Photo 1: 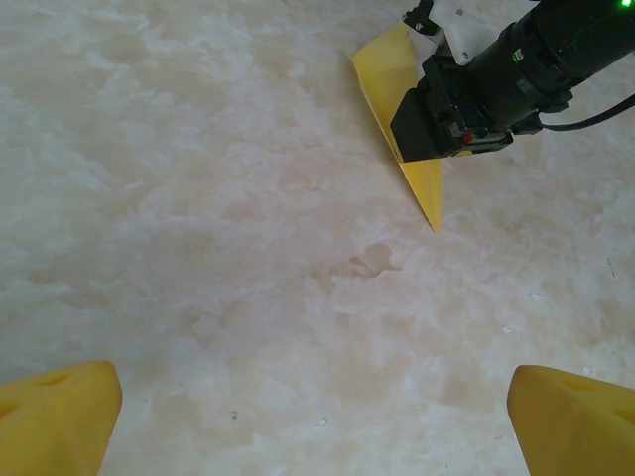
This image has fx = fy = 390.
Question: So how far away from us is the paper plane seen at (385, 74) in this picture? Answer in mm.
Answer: ~365 millimetres

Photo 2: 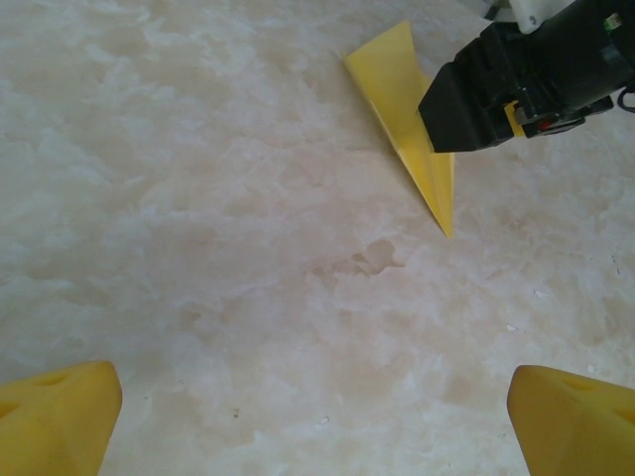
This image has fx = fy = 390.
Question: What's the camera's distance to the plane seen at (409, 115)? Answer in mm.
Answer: ~341 millimetres

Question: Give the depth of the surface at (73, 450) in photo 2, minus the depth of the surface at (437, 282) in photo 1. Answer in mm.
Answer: -248 millimetres

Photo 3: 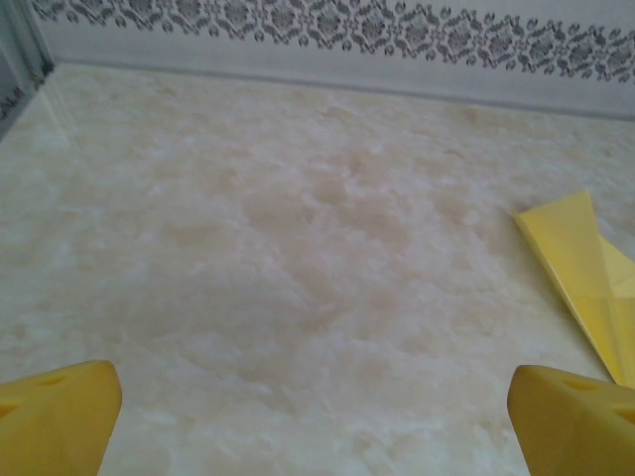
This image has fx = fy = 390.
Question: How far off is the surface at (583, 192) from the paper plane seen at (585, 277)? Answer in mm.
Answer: ~78 millimetres

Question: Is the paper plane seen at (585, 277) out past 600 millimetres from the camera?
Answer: No

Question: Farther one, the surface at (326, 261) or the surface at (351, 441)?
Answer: The surface at (326, 261)

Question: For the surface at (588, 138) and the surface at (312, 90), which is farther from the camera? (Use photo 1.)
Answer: The surface at (588, 138)

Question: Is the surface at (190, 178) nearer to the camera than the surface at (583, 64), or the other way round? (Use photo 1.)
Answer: The surface at (583, 64)

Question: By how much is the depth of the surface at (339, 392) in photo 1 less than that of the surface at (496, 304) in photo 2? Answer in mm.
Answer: 64 millimetres

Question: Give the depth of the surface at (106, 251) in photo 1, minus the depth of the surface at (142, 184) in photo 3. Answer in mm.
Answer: -135 millimetres

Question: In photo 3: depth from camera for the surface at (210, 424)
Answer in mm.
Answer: ~266 millimetres

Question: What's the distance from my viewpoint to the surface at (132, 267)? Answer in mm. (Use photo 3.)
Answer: ~335 millimetres

